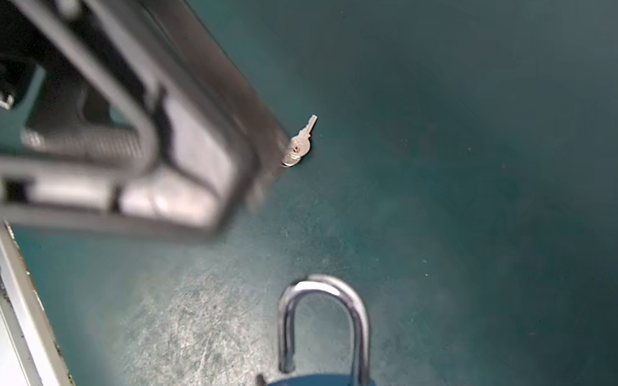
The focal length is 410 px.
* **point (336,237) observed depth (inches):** 10.2
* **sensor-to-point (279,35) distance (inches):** 12.2
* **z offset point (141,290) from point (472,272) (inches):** 2.0
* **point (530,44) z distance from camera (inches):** 10.2
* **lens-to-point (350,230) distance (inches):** 10.1
